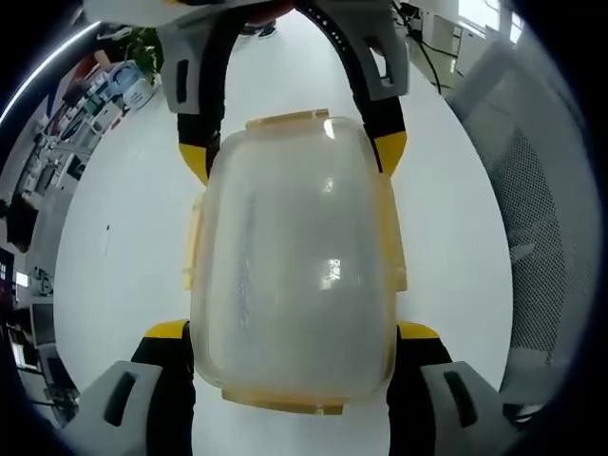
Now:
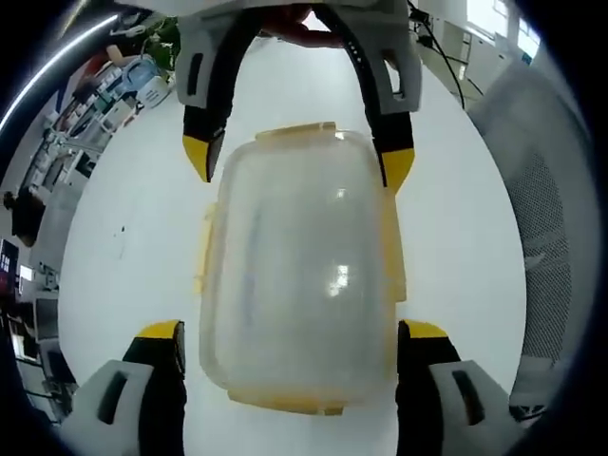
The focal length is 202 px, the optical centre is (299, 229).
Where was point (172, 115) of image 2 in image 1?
[158, 115]
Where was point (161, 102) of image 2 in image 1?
[146, 103]
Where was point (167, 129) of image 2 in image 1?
[154, 129]
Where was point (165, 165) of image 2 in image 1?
[146, 165]
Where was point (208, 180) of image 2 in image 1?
moved
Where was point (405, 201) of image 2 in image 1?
hidden
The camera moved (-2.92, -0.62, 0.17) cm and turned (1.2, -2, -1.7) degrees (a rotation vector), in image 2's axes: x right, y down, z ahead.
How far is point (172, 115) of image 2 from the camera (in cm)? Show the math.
Same point in image 1: (158, 115)
Lens distortion: too large to triangulate
Depth by eye: about 37.0 cm
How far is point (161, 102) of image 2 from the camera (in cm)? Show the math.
Same point in image 1: (146, 103)
Lens distortion: too large to triangulate
Depth by eye: about 46.5 cm
